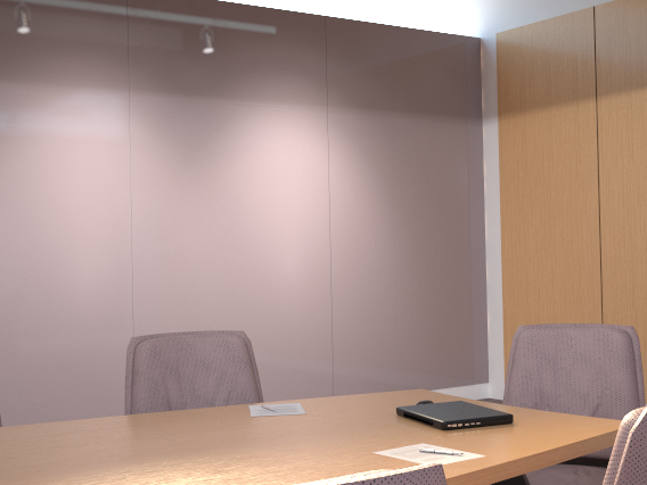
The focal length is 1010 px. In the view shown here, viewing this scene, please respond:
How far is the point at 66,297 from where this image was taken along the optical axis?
6.52 m

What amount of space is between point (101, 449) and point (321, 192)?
500cm

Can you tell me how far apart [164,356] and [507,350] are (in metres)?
4.86

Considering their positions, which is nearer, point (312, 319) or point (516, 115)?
point (312, 319)

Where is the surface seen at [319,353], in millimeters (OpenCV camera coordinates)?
(-27, 824, 7525)

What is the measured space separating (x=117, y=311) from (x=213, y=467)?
4.43 metres

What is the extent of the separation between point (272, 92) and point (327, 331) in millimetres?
1810

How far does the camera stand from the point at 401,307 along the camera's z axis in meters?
7.94

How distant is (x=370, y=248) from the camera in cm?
780

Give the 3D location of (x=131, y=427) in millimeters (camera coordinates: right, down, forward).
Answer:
(-559, 542, 3010)

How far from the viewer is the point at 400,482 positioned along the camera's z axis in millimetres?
1348

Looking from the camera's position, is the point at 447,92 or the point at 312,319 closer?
the point at 312,319

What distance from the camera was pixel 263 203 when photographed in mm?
7298

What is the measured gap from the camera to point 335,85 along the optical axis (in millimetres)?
7654

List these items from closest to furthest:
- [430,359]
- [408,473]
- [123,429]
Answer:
[408,473] < [123,429] < [430,359]

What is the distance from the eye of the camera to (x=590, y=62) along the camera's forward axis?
7.41 meters

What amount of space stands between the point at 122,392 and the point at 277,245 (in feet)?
4.95

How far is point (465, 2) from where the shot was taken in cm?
862

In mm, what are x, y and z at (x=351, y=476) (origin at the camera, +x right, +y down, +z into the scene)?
(38, 319, 1378)

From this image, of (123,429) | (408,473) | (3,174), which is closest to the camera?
(408,473)

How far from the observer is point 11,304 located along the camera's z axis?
6343mm

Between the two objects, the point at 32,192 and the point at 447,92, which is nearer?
the point at 32,192

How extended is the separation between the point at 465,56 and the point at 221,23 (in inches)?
88.6
